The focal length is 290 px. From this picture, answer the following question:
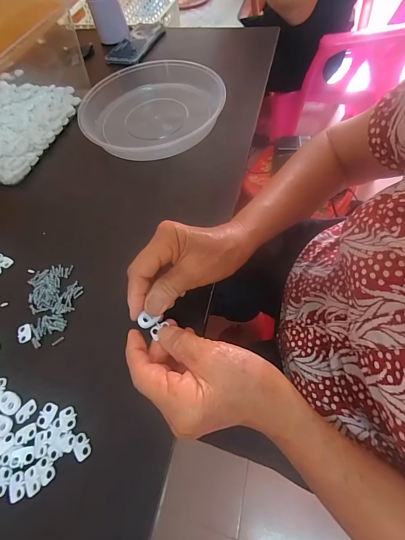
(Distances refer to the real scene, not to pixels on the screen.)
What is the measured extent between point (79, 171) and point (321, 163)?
0.335 meters

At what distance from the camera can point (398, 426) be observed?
0.232m

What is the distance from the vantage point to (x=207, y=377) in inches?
8.26

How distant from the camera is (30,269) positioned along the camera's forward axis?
0.354 meters

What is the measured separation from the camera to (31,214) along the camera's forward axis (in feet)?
1.279

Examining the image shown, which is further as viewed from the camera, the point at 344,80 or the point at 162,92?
the point at 344,80

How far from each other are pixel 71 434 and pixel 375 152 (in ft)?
1.228

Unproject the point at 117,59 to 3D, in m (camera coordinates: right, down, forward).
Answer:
(-0.184, -0.458, 0.547)

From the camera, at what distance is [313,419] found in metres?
0.229

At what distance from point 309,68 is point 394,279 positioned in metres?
0.934

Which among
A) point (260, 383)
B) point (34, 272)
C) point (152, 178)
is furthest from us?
point (152, 178)

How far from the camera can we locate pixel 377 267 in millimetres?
235

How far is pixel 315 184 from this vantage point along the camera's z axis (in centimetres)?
31.3

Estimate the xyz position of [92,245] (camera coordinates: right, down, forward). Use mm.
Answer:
(-141, -36, 364)

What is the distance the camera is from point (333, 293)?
1.066ft

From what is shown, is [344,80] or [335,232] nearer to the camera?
[335,232]

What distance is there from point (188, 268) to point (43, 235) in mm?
242

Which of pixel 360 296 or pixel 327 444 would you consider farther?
pixel 360 296

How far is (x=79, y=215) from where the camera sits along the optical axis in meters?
0.380

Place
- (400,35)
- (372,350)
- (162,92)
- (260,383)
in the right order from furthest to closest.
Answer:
(400,35), (162,92), (372,350), (260,383)

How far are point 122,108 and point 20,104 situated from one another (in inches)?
8.74

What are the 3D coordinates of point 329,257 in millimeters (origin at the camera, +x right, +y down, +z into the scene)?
(163, -21, 375)
